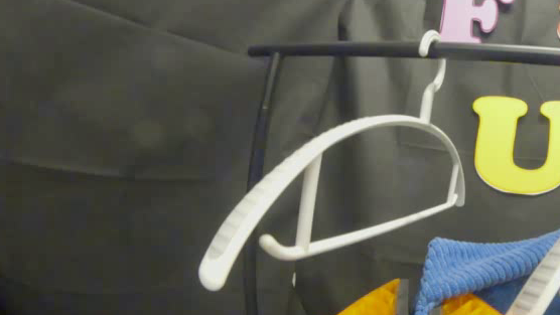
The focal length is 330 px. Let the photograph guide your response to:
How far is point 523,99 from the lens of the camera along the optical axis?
0.71 m

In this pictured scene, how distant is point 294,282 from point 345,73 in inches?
32.46

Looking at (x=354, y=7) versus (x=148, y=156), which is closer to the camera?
(x=148, y=156)

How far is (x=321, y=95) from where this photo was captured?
3.428 ft

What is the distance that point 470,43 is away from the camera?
22.6 centimetres

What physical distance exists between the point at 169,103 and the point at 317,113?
0.49 m

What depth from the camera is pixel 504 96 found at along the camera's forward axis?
2.466 ft

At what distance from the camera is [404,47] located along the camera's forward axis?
10.56 inches

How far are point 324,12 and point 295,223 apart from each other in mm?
837

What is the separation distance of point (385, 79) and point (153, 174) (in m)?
0.77

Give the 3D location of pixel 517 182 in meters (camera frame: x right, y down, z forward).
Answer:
(0.627, 0.101, 0.697)

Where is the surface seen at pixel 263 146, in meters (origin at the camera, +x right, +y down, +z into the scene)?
(-0.023, -0.016, 0.431)

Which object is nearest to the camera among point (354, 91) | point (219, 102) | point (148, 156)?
point (148, 156)

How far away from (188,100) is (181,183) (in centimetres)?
23.7

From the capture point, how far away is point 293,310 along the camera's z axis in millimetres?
1011

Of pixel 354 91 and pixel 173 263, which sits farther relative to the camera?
pixel 354 91

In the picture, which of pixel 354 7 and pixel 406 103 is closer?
pixel 406 103

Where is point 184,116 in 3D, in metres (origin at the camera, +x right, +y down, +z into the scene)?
(-0.254, -0.108, 0.808)

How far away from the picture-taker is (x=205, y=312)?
863 millimetres

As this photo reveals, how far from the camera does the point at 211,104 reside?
2.793 feet

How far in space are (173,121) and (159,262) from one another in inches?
16.20

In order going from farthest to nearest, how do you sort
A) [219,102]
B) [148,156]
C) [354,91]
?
[354,91] > [219,102] > [148,156]

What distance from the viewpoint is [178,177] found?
816 mm
